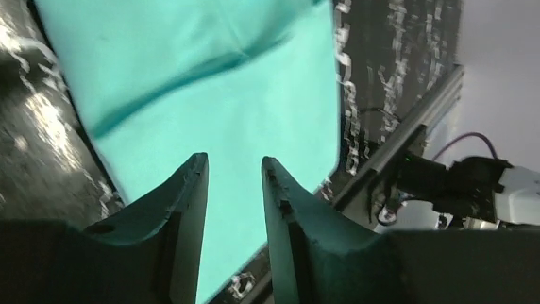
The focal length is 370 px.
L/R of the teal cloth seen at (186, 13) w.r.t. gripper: Left.
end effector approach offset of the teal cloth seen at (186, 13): 0.106 m.
